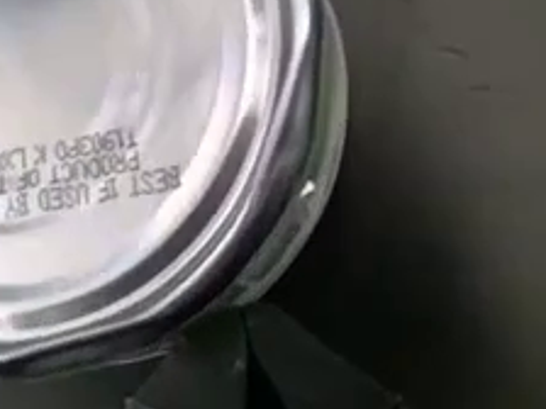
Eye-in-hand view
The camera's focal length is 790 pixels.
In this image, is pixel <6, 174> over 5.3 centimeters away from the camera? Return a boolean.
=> true
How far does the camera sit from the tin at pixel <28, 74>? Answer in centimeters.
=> approx. 10.2 centimeters
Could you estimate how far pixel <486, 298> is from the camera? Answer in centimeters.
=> approx. 13.2 centimeters
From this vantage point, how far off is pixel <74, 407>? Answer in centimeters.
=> approx. 14.0 centimeters
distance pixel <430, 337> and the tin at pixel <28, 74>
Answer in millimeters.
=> approx. 77 millimeters
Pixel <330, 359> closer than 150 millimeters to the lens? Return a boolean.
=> true
